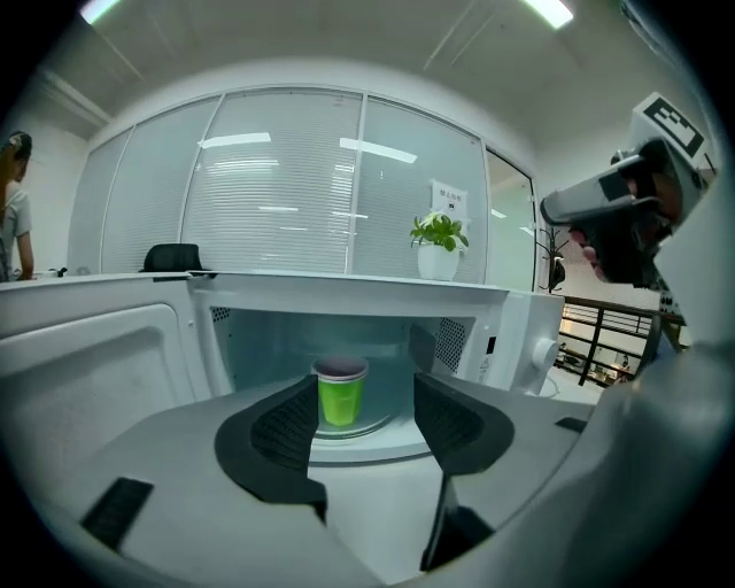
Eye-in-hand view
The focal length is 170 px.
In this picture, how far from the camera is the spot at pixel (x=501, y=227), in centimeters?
Estimated at 136.7 centimeters.
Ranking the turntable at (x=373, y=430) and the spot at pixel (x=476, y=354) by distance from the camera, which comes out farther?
The turntable at (x=373, y=430), I'd say.
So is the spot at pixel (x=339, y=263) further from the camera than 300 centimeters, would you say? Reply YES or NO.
NO
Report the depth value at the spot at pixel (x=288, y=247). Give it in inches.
Looks like 37.5 inches.
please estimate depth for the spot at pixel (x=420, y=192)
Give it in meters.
It's roughly 1.094 meters from the lens.
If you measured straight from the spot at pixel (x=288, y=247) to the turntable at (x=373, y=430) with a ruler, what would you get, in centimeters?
~98.6 centimeters
